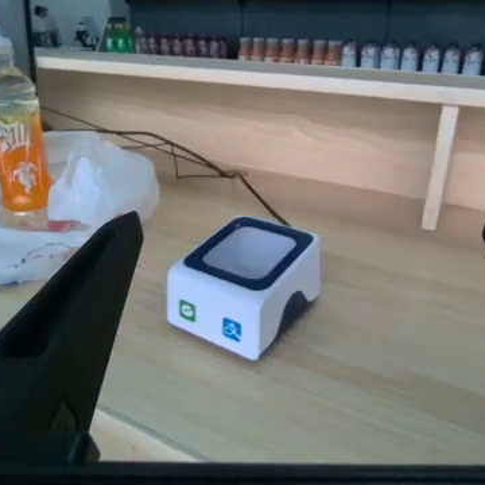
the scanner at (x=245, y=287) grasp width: 110 millimetres
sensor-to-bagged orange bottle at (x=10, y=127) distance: 512 millimetres
